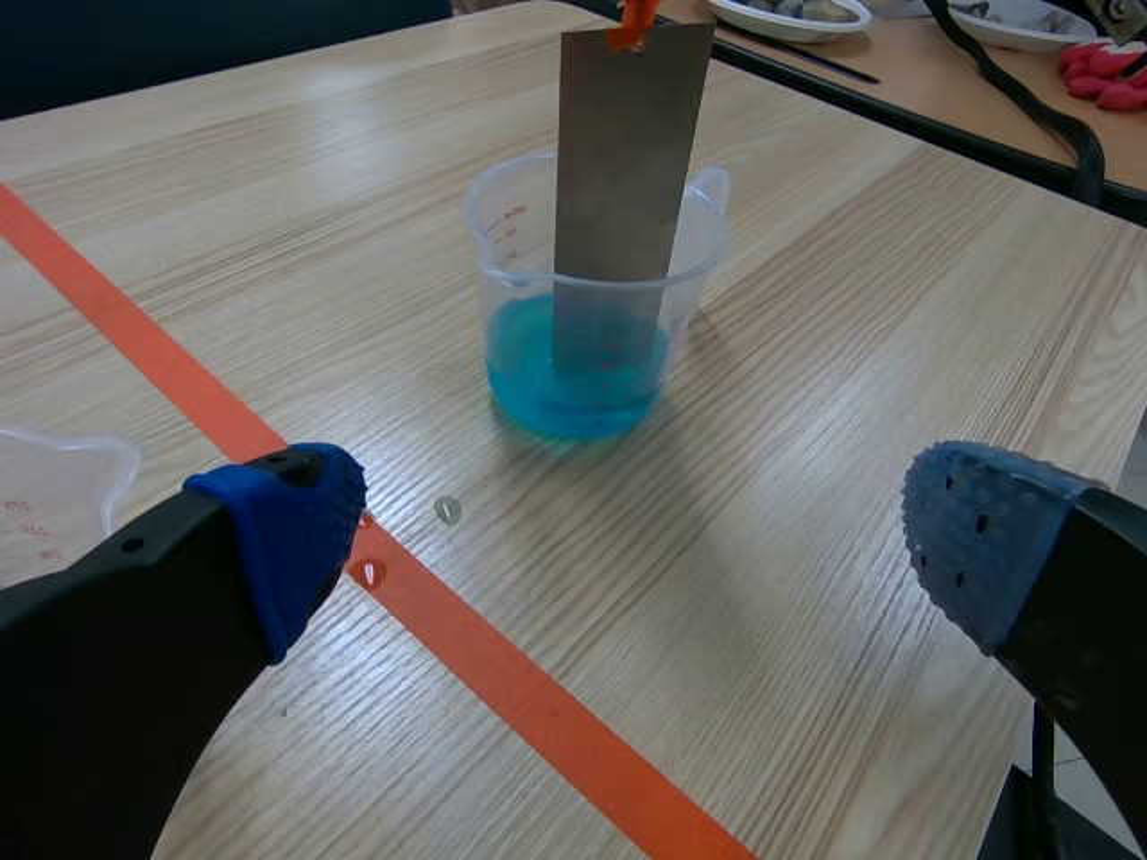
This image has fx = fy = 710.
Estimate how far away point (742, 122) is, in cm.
53.4
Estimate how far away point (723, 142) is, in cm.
50.6
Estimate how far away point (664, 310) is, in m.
0.247
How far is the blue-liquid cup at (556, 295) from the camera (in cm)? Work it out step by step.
True size ≈ 7.8 cm
Opposite edges: (481, 290), (696, 306)
Size in pixels = sqrt((696 - 481)^2 + (306 - 290)^2) = 216 px
Distance from the camera = focal length * true size / size in pixels = 710 * 7.8 / 216 = 25.6 cm
